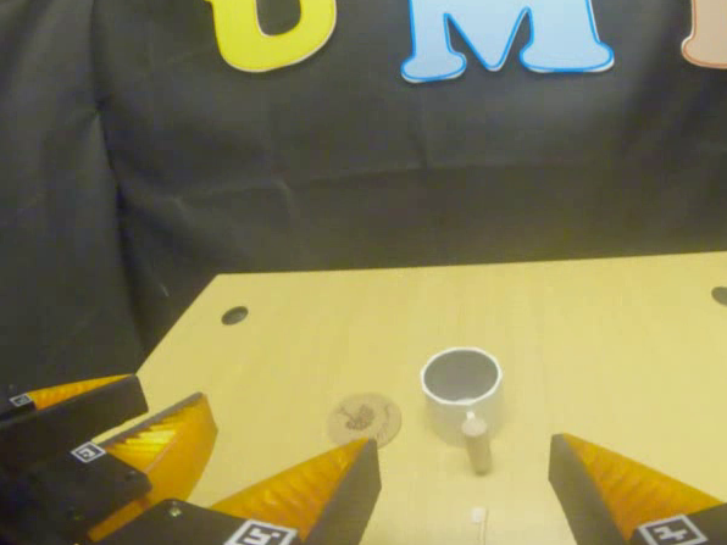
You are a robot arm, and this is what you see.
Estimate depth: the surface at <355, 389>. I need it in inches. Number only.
19.0

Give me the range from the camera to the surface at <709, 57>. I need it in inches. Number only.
15.4

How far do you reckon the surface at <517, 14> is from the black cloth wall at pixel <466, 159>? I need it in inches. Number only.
12.1

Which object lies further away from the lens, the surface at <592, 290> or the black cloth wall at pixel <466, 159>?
black cloth wall at pixel <466, 159>

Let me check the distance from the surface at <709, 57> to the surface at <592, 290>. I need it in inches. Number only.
20.7

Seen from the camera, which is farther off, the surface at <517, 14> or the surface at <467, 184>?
surface at <467, 184>

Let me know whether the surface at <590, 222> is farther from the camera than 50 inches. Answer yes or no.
No

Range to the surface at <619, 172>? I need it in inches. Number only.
22.5

